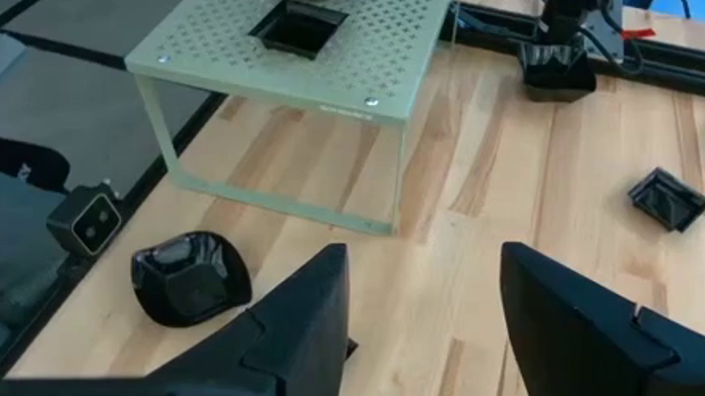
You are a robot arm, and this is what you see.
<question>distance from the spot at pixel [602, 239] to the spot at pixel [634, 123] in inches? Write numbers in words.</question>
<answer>Seven inches</answer>
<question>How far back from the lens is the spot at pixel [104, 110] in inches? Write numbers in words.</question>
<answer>Seventy-four inches</answer>
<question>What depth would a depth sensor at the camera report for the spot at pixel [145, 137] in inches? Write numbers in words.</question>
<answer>Seventy inches</answer>
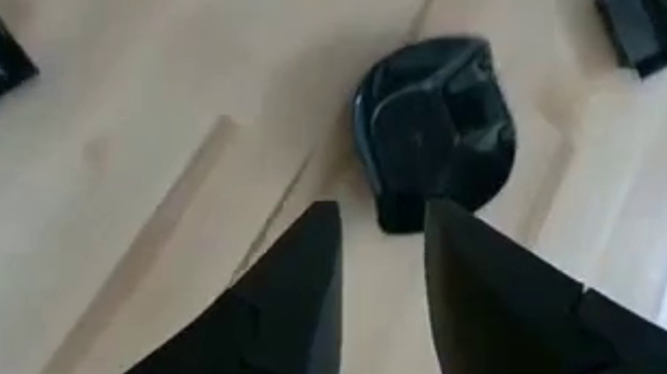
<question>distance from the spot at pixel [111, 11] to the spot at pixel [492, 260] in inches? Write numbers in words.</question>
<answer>Ten inches</answer>
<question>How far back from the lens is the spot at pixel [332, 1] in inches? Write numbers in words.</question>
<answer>Thirteen inches</answer>
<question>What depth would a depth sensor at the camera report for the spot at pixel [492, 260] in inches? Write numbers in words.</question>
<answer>Three inches</answer>
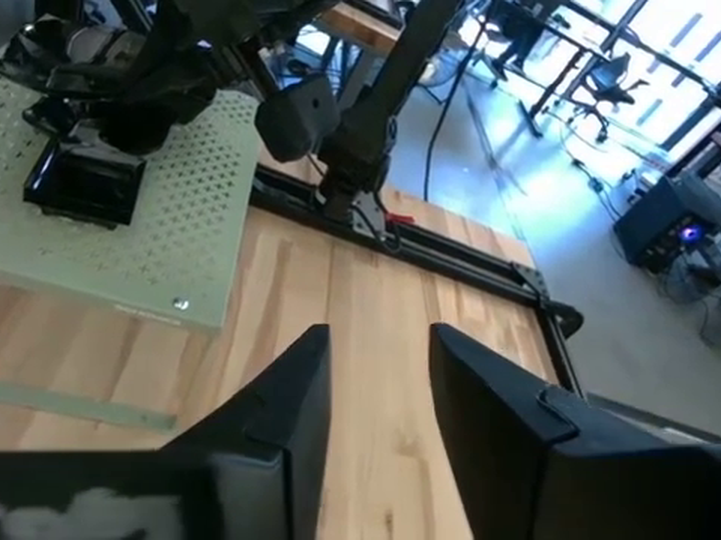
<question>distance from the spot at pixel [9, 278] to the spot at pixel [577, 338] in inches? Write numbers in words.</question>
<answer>One hundred inches</answer>
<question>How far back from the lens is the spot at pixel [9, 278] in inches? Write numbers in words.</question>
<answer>Eleven inches</answer>
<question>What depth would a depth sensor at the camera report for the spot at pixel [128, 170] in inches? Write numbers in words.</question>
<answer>Thirteen inches</answer>
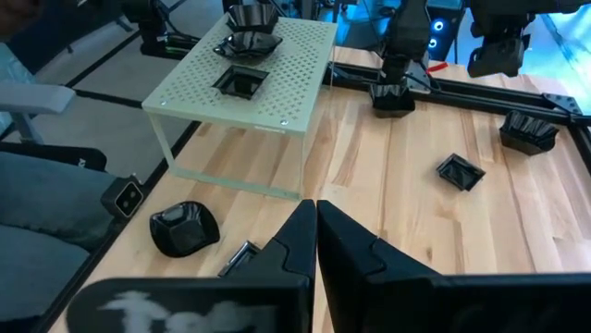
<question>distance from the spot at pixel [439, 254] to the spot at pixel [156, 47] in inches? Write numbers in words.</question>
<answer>Thirty-one inches</answer>
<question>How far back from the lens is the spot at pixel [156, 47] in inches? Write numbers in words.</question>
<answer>Thirty inches</answer>
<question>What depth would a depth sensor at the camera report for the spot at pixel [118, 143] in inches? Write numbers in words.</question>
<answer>Sixty-nine inches</answer>
